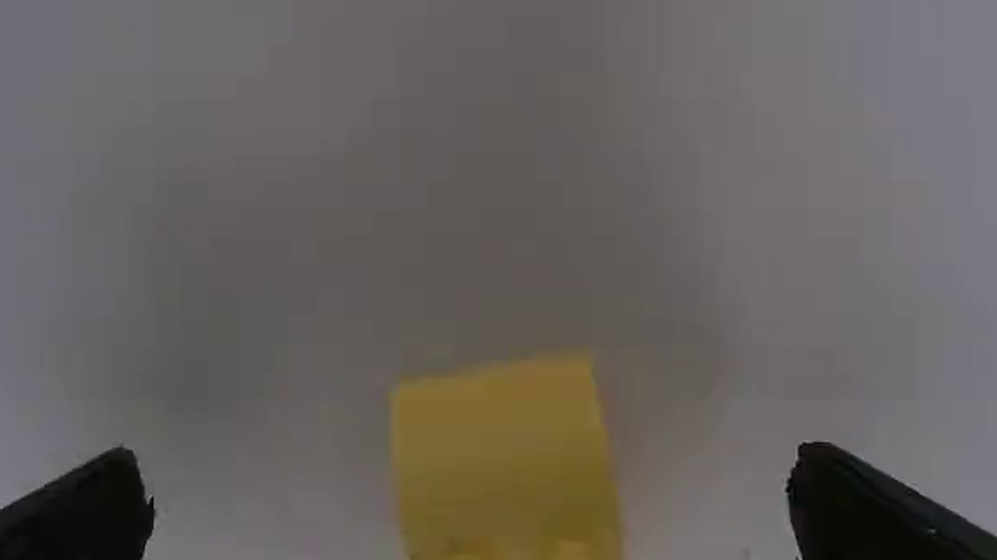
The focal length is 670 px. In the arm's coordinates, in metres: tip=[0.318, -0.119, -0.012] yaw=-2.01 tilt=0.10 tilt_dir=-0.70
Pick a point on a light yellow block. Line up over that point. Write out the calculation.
Light yellow block: pixel (501, 458)
Spot straight below the gripper: (471, 465)
Gap right in the picture ≈ 0.004 m
Gap up in the picture ≈ 0.000 m
Picture right, in the arm's axes = (cos(yaw), sin(yaw)) = (cos(-2.01), sin(-2.01)) = (-0.425, -0.905)
Picture up, in the arm's axes = (-sin(yaw), cos(yaw)) = (0.905, -0.425)
Move = gap right * picture right + gap up * picture up = 0.004 * (-0.425, -0.905) + 0.000 * (0.905, -0.425) = (-0.002, -0.004) m
New position = tip + move = (0.318, -0.119) + (-0.002, -0.004) = (0.316, -0.123) m
Distance to move = sqrt((-0.002)^2 + (-0.004)^2) = 0.004 m
Lined up before moving (within 0.02 m)? 0.004 < 0.02, so yes
